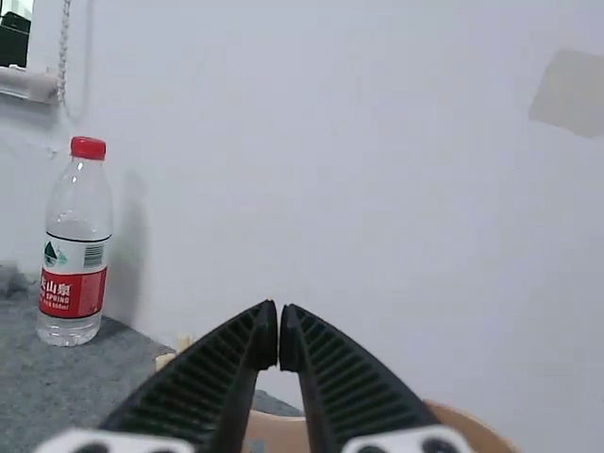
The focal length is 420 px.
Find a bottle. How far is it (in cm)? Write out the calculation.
Pixel: (75, 245)
Opposite edges: (68, 345), (86, 137)
Size in pixels = sqrt((86 - 68)^2 + (345 - 137)^2) = 209 px
Physical size: about 22.3 cm
Distance from the camera = focal length * physical size / size in pixels = 420 * 22.3 / 209 = 44.8 cm
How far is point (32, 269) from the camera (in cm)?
60.3
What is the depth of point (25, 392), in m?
0.381
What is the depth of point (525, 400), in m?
0.378
